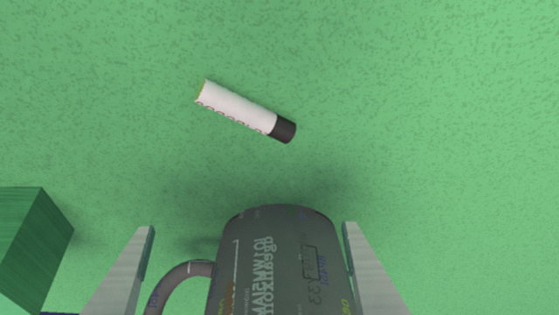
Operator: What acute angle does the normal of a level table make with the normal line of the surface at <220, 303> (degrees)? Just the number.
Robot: 86
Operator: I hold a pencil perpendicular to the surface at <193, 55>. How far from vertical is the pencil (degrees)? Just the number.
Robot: 0
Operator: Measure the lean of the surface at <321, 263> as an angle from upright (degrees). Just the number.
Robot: 6
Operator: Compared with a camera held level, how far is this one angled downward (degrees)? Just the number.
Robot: 42
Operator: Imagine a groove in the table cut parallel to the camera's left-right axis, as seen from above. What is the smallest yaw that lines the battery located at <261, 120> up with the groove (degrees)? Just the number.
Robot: 34
